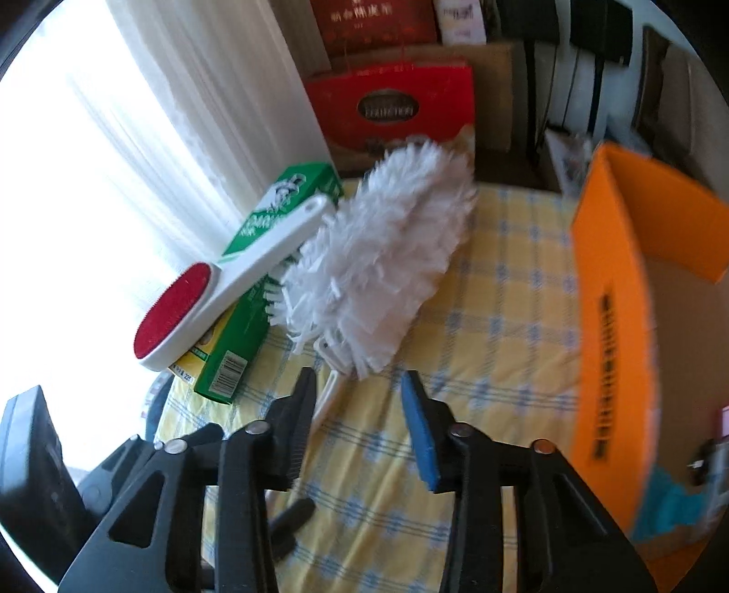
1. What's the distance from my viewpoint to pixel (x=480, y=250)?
20.6 cm
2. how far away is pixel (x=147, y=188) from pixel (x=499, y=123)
65.1 cm
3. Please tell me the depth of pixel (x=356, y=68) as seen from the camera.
39.1 cm
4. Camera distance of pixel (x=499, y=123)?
45.6 cm
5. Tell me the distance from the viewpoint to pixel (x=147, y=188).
25.9 cm
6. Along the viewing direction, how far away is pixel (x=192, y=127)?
21.7 cm
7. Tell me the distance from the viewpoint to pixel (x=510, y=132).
47.0 cm
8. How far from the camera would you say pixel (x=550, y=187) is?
43.0 cm
